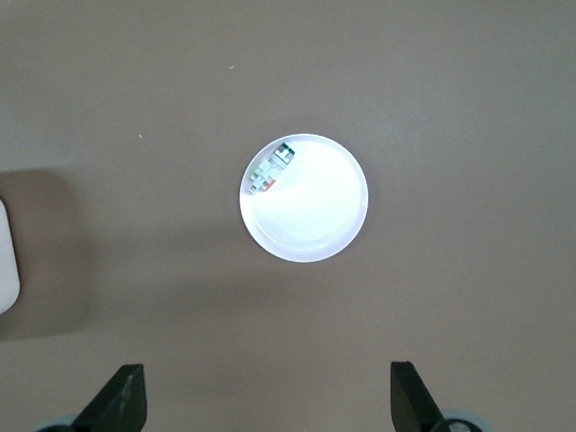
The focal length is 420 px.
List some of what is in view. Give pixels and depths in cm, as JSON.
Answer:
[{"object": "pink plate", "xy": [324, 227], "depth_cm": 61.4}]

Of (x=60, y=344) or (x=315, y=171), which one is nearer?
(x=315, y=171)

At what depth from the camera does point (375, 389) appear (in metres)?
0.642

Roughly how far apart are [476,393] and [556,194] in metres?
0.326

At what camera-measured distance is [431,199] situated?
0.609 metres

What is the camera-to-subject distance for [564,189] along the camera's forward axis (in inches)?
23.55

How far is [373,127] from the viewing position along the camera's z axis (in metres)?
0.602

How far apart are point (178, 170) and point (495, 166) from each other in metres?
0.466

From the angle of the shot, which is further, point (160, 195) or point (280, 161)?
point (160, 195)

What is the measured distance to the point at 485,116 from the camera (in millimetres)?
593

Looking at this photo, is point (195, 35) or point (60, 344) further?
point (60, 344)

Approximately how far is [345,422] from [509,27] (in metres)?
0.637

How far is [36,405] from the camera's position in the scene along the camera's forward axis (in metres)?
0.670

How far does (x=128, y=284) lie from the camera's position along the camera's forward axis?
0.642 meters

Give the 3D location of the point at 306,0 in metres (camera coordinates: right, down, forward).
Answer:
(0.026, -0.305, 0.588)

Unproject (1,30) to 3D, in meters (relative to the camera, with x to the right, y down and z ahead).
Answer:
(-0.417, -0.270, 0.612)

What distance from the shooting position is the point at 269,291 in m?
0.633

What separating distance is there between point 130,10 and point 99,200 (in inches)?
11.05
